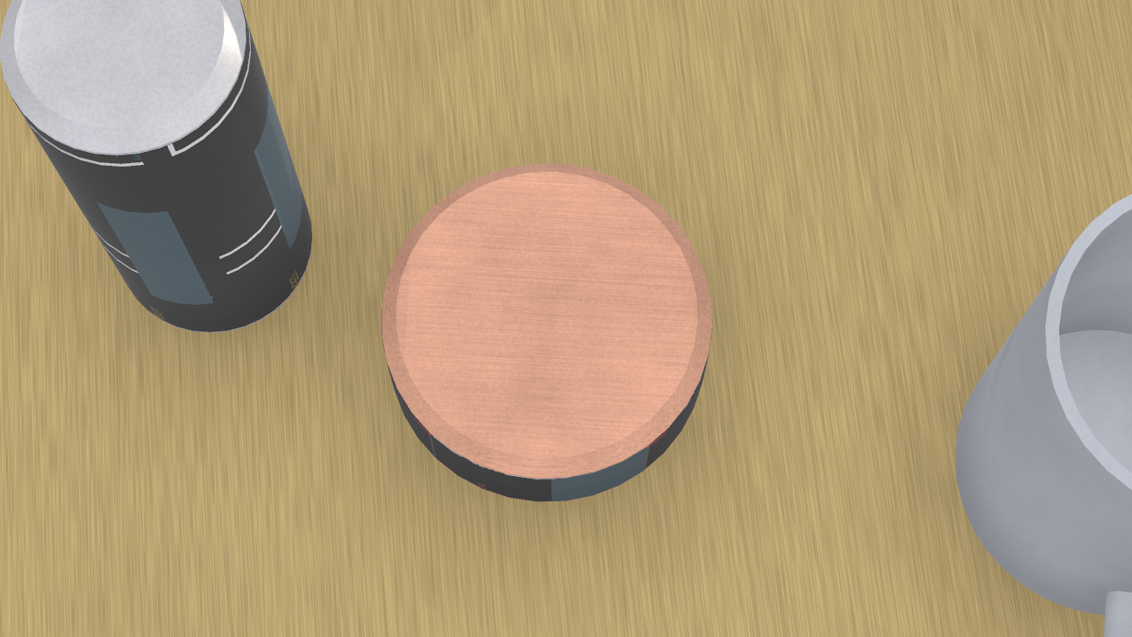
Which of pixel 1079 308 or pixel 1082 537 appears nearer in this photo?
pixel 1082 537

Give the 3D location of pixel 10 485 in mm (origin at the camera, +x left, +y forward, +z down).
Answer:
(147, 550, 44)

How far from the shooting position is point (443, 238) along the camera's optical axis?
0.535 m

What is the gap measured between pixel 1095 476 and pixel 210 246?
8.39 inches

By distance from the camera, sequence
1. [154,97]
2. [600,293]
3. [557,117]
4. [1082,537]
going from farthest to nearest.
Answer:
1. [557,117]
2. [600,293]
3. [1082,537]
4. [154,97]

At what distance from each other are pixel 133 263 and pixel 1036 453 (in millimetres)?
222

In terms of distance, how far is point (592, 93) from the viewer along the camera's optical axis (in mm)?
586

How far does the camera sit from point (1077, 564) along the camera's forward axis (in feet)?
1.650

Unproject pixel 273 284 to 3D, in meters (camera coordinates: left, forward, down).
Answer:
(0.077, 0.545, -0.009)

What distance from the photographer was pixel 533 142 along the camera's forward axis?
0.581 m

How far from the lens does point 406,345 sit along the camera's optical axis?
526 mm

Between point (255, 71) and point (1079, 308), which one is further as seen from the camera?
point (1079, 308)

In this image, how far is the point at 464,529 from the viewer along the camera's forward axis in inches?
21.54

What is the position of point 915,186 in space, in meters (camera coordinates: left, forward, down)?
(-0.097, 0.577, -0.037)

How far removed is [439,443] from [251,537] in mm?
61

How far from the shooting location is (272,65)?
0.588 metres

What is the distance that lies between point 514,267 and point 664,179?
6.6 cm

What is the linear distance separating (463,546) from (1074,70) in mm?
219

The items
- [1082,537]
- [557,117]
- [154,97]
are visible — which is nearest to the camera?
[154,97]

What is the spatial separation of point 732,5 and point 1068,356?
0.138 metres

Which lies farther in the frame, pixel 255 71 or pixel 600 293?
pixel 600 293

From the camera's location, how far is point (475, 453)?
0.520 metres

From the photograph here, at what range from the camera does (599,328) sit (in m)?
0.527
